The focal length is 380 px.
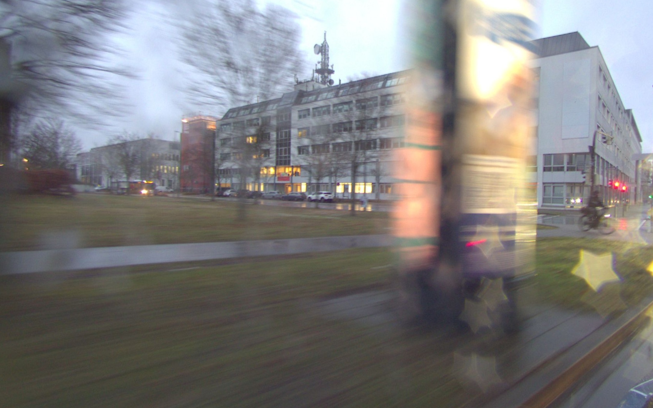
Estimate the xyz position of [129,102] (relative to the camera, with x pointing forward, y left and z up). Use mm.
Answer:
(12888, 6553, 3247)

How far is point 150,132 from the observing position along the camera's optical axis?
55.9 m

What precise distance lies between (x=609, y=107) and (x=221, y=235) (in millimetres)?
60568

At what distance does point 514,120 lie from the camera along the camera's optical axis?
50.2 m

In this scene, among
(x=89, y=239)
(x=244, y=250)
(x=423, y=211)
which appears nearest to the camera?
(x=423, y=211)

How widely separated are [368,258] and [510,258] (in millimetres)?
2837

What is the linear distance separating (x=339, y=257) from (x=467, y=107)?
4.22m

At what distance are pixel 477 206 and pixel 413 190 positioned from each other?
725 millimetres

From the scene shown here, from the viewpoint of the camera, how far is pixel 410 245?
4.35 meters

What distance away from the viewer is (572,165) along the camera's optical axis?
50519 mm

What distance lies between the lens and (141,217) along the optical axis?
59.4ft

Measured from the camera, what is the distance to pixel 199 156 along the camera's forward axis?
144 ft

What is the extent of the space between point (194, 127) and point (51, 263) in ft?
33.8

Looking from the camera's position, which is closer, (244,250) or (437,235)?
(437,235)

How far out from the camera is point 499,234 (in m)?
12.8

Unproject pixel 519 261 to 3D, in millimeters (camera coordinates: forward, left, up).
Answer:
(7279, -3692, -1063)

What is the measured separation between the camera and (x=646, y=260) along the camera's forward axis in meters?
7.85

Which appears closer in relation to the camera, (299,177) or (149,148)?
(149,148)

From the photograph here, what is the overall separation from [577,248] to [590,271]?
320cm

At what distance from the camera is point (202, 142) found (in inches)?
1719

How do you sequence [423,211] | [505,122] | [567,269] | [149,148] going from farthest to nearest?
[149,148] > [505,122] > [567,269] > [423,211]

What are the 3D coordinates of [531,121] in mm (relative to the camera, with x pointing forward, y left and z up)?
(48950, -26443, 10255)

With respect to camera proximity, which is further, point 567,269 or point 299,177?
point 299,177
